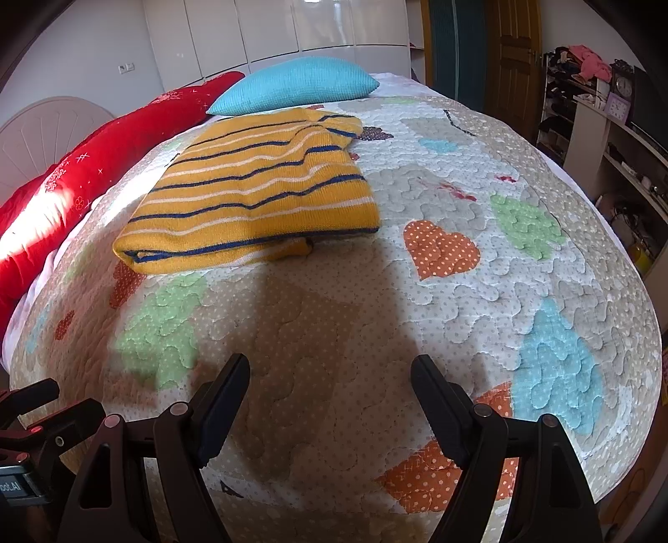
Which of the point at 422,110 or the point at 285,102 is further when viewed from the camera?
the point at 285,102

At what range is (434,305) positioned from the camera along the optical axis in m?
0.14

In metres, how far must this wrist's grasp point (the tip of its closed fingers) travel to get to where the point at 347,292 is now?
0.04

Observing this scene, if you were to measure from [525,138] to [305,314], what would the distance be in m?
2.70

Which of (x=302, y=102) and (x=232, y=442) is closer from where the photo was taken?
(x=232, y=442)

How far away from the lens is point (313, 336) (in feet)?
0.46

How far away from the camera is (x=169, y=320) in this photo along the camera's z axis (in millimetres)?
158

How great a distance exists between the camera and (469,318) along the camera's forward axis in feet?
0.43

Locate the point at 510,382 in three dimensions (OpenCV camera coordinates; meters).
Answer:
(0.096, 0.050, 0.104)

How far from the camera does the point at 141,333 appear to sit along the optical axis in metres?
0.15

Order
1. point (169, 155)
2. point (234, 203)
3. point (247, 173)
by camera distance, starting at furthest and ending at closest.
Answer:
point (169, 155) → point (247, 173) → point (234, 203)

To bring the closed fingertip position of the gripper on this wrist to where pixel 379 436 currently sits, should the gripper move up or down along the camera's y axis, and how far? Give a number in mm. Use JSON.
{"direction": "down", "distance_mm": 34}

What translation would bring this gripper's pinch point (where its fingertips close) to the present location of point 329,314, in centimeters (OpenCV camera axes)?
(-0.1, -2.1, 1.9)

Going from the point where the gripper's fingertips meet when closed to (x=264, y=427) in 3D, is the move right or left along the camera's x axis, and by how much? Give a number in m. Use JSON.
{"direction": "left", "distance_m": 0.034}

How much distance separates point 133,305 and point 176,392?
0.337 ft

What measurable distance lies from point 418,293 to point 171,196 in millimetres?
221

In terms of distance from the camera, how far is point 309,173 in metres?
0.18

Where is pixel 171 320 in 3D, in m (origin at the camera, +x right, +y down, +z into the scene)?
(-0.113, 0.024, 0.158)

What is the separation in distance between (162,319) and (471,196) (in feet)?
0.92

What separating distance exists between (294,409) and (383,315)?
0.07 m

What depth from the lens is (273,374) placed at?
130 millimetres

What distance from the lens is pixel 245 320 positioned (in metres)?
0.15

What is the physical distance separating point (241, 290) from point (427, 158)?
0.820 ft

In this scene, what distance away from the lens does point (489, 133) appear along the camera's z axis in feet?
0.97

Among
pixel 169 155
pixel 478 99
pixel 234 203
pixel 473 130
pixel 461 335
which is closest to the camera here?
pixel 461 335

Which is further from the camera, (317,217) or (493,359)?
(317,217)

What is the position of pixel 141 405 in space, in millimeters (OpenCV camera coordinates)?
(-122, 76, 120)
